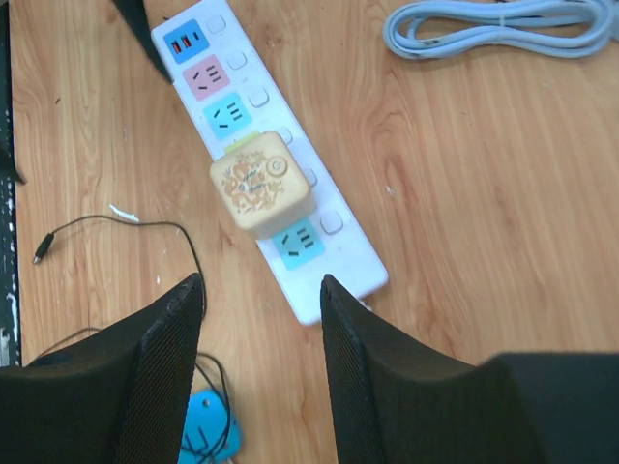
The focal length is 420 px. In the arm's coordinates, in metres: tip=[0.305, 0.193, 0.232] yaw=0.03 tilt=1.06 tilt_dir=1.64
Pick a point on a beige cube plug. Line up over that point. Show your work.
Beige cube plug: pixel (259, 181)
Going straight down, the gripper lands at: (286, 298)
Gap right in the picture: about -0.016 m
Gap up in the picture: about 0.077 m
Picture right, in the arm's axes = (cos(yaw), sin(yaw)) = (cos(0.03), sin(0.03)) = (1.000, 0.030)
Picture up, in the arm's axes = (-sin(yaw), cos(yaw)) = (-0.030, 1.000)
Move = gap right * picture right + gap up * picture up = -0.016 * (1.000, 0.030) + 0.077 * (-0.030, 1.000) = (-0.018, 0.077) m
Goal = tip + move = (0.305, 0.193) + (-0.018, 0.077) = (0.287, 0.270) m
Length of the move = sqrt((-0.018)^2 + 0.077^2) = 0.079 m
Lined up before the move (within 0.02 m)? 0.079 >= 0.02, so no
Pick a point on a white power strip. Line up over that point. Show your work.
White power strip: pixel (231, 97)
Going straight down, the gripper lands at: (286, 298)
Gap right in the picture: about -0.048 m
Gap up in the picture: about 0.171 m
Picture right, in the arm's axes = (cos(yaw), sin(yaw)) = (cos(0.03), sin(0.03)) = (1.000, 0.030)
Picture up, in the arm's axes = (-sin(yaw), cos(yaw)) = (-0.030, 1.000)
Move = gap right * picture right + gap up * picture up = -0.048 * (1.000, 0.030) + 0.171 * (-0.030, 1.000) = (-0.053, 0.170) m
Goal = tip + move = (0.305, 0.193) + (-0.053, 0.170) = (0.252, 0.363) m
Length of the move = sqrt((-0.053)^2 + 0.170^2) = 0.178 m
Lined up before the move (within 0.02 m)? 0.178 >= 0.02, so no
